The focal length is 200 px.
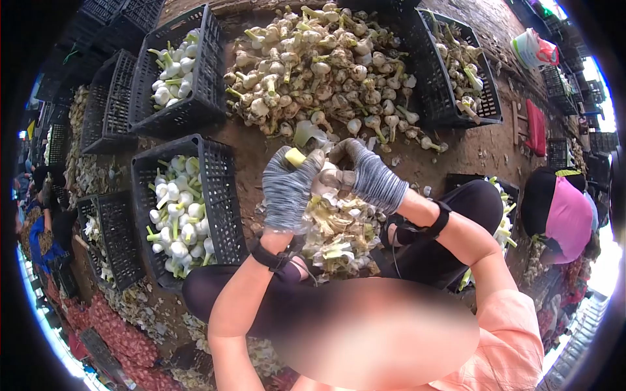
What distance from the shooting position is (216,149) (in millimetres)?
534

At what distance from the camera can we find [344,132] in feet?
2.198

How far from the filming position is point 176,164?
0.524 meters

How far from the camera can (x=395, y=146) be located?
69.2cm

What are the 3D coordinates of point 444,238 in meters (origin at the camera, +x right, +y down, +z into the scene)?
(0.199, 0.064, 0.273)

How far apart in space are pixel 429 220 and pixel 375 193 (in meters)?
0.094

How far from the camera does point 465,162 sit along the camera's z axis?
74.5 cm

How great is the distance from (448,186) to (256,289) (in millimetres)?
827

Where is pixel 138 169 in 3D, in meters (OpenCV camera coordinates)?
(-0.581, -0.095, 0.438)

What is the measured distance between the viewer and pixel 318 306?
0.722 m

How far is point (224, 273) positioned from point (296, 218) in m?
0.181

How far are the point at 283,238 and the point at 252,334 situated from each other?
0.718 m

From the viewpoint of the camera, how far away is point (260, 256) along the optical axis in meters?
0.264

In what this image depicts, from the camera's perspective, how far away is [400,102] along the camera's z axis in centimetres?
67.4

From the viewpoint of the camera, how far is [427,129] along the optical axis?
2.252ft

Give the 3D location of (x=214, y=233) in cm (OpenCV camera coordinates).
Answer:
(-27.5, 8.9, 46.7)

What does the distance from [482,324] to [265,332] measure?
0.804m
